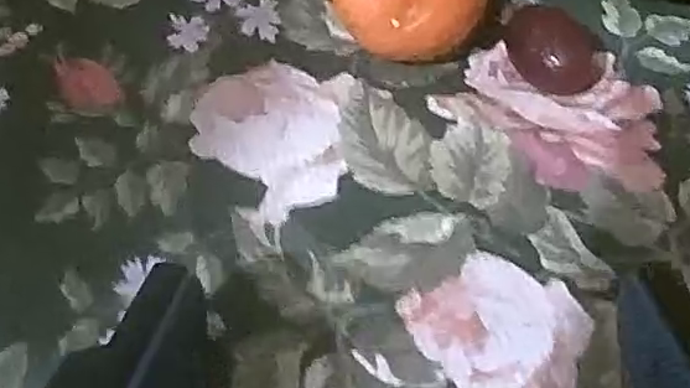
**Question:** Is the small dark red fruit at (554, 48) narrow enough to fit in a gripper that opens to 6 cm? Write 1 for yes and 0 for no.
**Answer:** 1

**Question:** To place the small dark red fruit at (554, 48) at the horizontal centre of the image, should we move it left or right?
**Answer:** left

